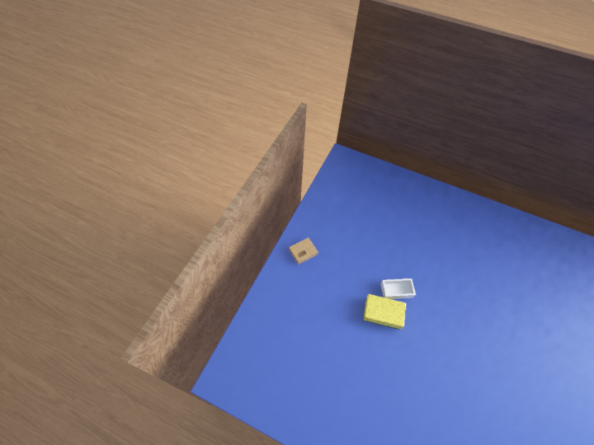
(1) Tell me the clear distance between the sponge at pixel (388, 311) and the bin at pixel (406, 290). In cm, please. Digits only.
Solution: 0.7
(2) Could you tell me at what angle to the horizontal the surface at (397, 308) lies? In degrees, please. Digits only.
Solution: 0
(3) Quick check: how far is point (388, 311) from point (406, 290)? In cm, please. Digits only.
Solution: 10.3
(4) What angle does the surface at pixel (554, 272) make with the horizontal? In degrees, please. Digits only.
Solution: 0
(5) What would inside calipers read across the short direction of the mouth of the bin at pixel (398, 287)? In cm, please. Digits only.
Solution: 4.1
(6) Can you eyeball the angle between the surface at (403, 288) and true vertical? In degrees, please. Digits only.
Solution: 90
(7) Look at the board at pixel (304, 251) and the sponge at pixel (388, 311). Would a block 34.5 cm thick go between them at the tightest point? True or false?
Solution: False.
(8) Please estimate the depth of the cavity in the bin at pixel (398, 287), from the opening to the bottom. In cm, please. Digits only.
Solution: 2.2
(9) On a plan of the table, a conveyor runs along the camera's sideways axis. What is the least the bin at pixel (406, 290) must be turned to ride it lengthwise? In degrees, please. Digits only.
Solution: 4
